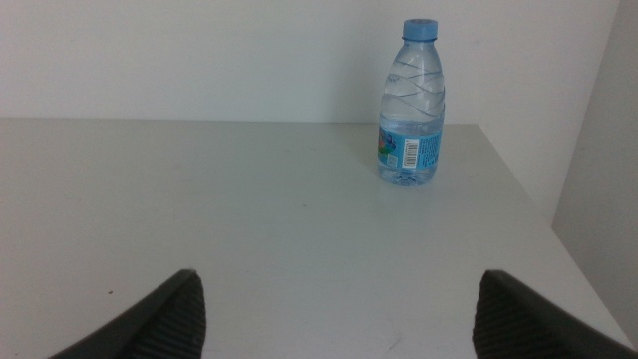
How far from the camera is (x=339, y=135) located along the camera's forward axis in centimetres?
61.4

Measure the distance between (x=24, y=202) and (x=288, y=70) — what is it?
345 mm

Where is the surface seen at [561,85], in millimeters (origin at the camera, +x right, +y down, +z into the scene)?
(332, -128, 619)

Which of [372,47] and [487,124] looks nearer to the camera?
[372,47]

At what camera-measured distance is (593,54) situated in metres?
0.596

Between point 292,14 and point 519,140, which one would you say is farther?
point 519,140

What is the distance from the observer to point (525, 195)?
0.481 m

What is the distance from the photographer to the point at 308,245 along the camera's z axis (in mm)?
399

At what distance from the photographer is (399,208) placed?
17.86 inches

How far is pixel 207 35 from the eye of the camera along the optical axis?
1.933 feet

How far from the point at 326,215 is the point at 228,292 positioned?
0.132 m

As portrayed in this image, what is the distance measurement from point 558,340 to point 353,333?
0.244 metres

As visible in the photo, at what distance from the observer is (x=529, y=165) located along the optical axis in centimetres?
68.3

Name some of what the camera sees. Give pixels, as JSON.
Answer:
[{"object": "water bottle", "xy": [411, 104]}]

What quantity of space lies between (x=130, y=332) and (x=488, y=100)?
62.8cm

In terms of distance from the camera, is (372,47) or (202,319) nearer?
(202,319)

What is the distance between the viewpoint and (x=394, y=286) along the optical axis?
13.94 inches

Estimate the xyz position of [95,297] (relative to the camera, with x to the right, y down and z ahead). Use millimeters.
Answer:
(-167, 89, 340)
